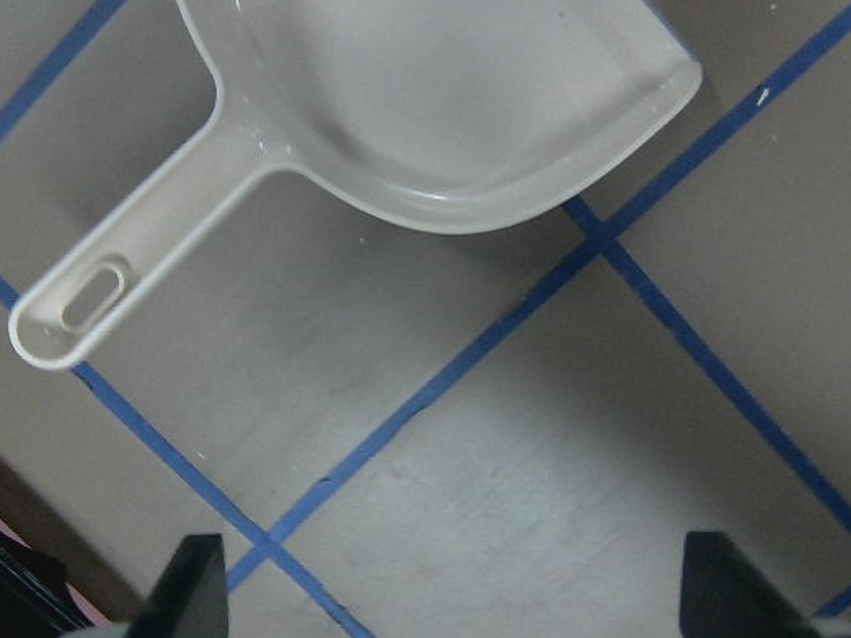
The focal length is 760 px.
To grasp the dustpan handle at (72, 307), the jaws have to slide left.
The dustpan handle at (72, 307) lies ahead of the gripper tips, along the gripper axis, by 0.16 meters.
To be aimed dead at the dustpan handle at (72, 307), I should move in my camera view up.
